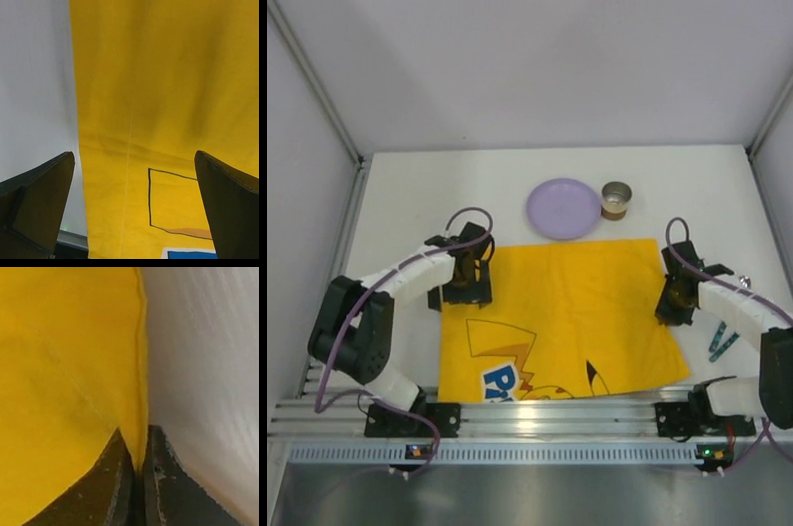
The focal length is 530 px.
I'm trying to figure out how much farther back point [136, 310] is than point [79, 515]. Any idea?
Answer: Approximately 42 millimeters
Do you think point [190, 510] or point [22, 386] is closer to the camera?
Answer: Point [190, 510]
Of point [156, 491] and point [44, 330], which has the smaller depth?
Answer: Point [156, 491]
